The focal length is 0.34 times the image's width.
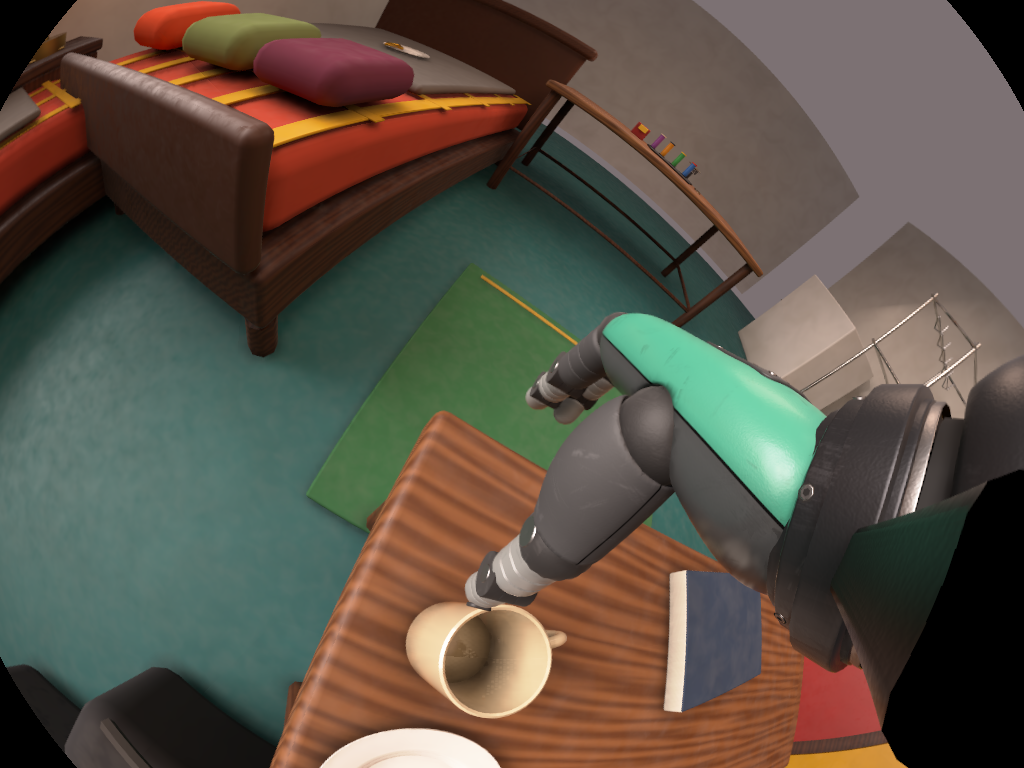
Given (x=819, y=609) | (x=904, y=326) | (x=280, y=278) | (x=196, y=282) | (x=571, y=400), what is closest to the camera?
(x=819, y=609)

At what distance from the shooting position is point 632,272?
95.40 inches

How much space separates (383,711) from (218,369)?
2.864 ft

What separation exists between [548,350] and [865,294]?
15.748 ft

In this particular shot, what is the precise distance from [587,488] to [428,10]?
10.066 ft

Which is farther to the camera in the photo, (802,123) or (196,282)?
(802,123)

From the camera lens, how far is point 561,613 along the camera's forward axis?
1.073 feet

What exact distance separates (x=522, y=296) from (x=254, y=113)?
1230mm

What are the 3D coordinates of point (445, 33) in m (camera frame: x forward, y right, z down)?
(1.555, -0.472, -2.486)

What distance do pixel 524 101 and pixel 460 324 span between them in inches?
68.91

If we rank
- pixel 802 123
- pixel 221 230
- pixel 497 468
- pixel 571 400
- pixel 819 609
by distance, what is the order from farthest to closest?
pixel 802 123 > pixel 221 230 > pixel 497 468 > pixel 571 400 > pixel 819 609

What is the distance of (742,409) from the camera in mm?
68

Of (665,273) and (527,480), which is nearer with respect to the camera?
(527,480)

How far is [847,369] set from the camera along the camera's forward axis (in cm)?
231.9

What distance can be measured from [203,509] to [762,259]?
7355 mm

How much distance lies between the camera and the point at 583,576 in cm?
36.6

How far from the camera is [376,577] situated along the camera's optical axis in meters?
0.258

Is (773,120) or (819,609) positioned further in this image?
(773,120)

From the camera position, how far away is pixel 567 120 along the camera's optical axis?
4455 millimetres

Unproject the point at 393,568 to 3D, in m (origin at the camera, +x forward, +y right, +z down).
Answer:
(0.271, -0.106, 0.165)

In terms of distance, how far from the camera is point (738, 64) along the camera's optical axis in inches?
112.01

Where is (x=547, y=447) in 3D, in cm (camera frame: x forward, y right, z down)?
(111.9, 11.5, 20.6)

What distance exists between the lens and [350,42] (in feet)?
1.861
